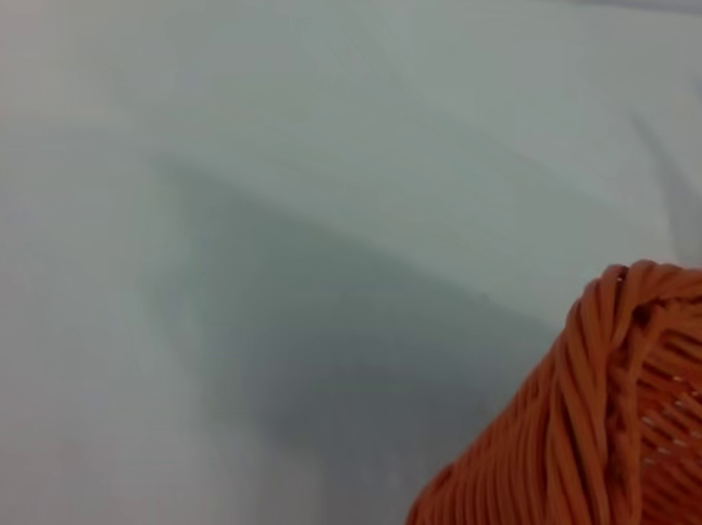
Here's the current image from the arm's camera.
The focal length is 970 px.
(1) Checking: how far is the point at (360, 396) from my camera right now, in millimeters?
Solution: 332 mm from the camera.
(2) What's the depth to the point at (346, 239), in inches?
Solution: The depth is 14.2 in.
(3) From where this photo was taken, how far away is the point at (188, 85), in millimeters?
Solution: Around 350 mm.
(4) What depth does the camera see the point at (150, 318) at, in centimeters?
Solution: Estimated at 30.3 cm.
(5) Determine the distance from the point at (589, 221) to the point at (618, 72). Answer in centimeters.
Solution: Approximately 9.0 cm.
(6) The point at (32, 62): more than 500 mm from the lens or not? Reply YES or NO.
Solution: NO
